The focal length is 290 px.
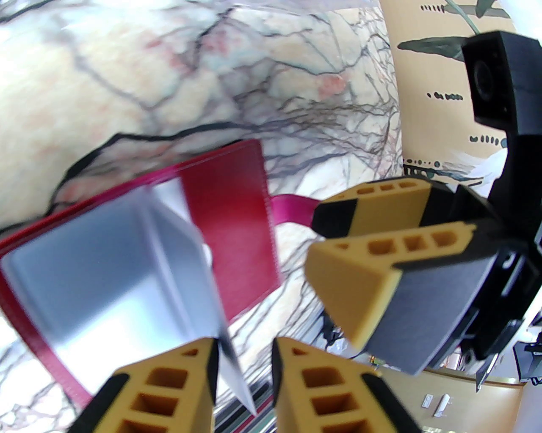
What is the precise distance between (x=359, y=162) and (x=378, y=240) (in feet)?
0.777

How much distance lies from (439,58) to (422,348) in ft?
1.826

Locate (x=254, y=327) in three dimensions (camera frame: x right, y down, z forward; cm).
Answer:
(0.6, 8.8, 19.6)

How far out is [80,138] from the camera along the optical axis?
0.095 m

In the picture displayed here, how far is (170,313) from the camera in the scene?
0.421 ft

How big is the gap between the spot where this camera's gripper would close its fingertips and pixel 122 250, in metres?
0.056

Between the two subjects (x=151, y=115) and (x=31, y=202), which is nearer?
(x=31, y=202)

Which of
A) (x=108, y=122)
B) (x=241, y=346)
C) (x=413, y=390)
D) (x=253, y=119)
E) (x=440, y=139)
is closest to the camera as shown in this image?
(x=108, y=122)

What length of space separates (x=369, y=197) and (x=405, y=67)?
493 millimetres

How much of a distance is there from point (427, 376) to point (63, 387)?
3.519 metres

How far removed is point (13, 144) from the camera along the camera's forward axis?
0.242ft

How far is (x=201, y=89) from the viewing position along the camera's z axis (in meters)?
0.134

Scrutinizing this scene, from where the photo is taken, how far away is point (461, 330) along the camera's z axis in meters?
0.075

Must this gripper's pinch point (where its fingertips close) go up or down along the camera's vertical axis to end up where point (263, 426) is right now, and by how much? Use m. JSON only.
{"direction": "down", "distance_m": 0.131}

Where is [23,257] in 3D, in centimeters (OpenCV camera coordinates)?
(-8.1, 1.8, 7.6)

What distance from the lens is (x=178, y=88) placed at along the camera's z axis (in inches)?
4.91

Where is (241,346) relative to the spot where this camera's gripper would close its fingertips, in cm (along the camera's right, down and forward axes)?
(0.2, 5.6, 9.7)

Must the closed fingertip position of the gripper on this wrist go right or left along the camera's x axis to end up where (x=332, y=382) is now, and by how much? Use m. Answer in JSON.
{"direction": "right", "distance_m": 0.030}

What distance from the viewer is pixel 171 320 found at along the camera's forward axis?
0.425ft

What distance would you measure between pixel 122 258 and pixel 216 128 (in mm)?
82

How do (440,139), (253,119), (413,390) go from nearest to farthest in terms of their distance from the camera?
(253,119) → (440,139) → (413,390)

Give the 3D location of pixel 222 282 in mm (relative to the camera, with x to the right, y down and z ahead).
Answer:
(-13, 42, 155)

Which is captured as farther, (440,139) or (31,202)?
(440,139)

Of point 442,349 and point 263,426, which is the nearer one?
point 442,349

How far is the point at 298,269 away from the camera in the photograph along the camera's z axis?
0.753 feet

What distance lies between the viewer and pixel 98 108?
0.322ft

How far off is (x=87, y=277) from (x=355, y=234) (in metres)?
0.124
